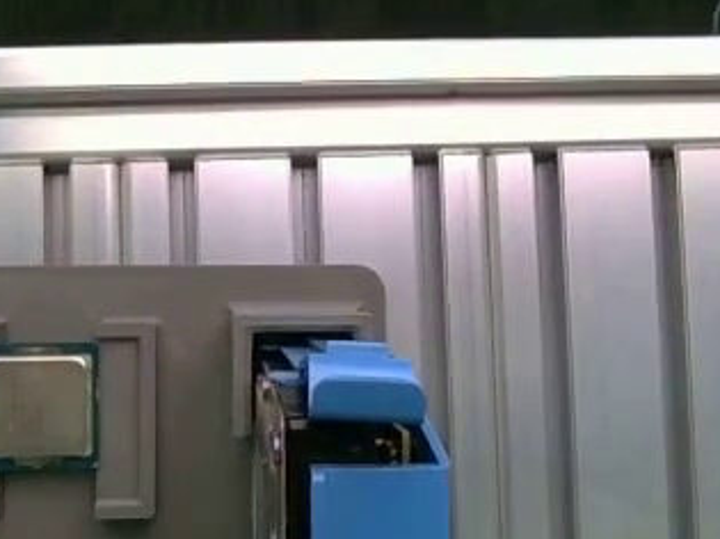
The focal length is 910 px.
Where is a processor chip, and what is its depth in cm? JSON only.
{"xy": [35, 389], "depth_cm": 26.4}
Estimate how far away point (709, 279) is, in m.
0.298
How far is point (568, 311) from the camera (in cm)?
29.3
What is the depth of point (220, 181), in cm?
29.1
